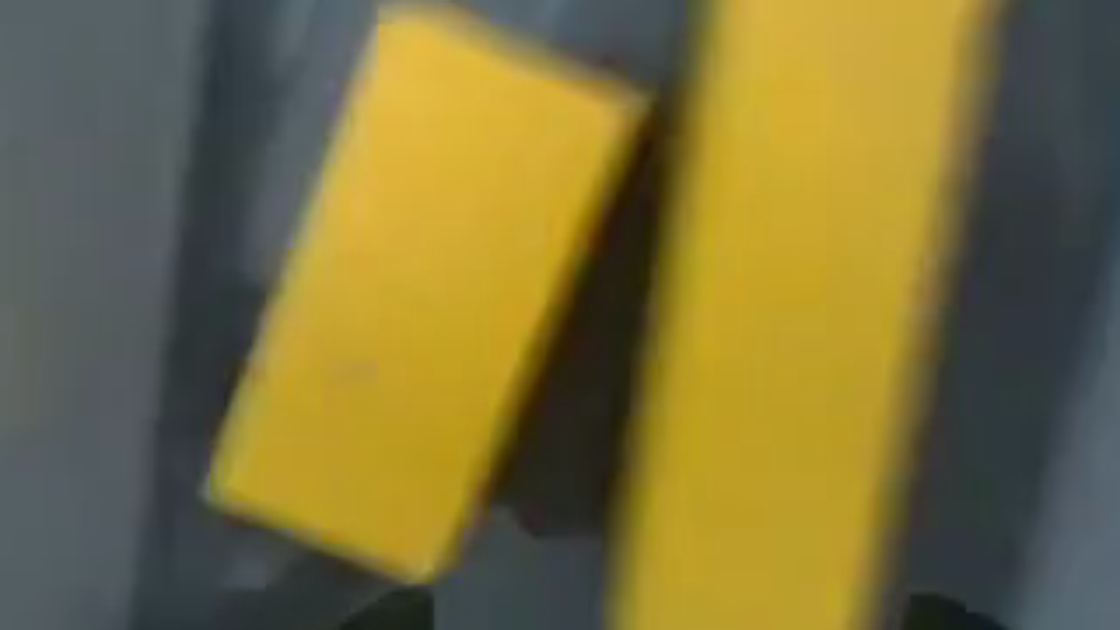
The real width of the yellow block at <488, 131> is roughly 3.1 cm.
The z-distance from the camera to the yellow block at <488, 131> is 13.0 cm.
At its longest, the yellow block at <488, 131> measures roughly 6.4 cm.
